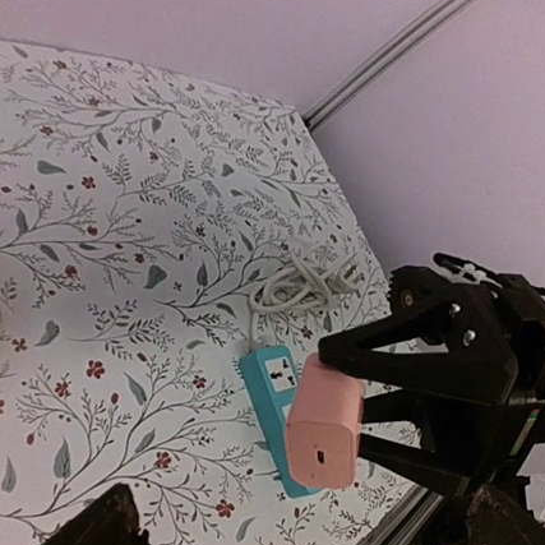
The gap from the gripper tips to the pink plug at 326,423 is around 6 centimetres.
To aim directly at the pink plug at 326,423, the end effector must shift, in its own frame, down.
